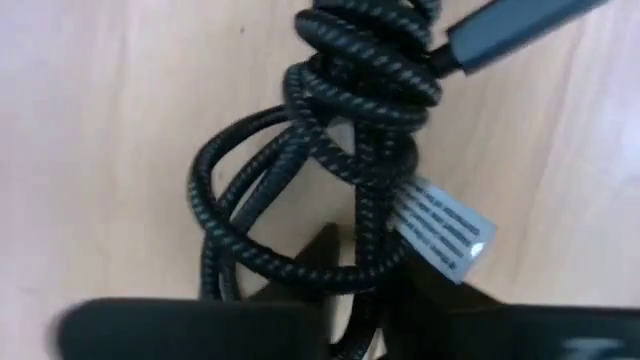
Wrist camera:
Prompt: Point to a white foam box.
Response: There isn't a white foam box in this view.

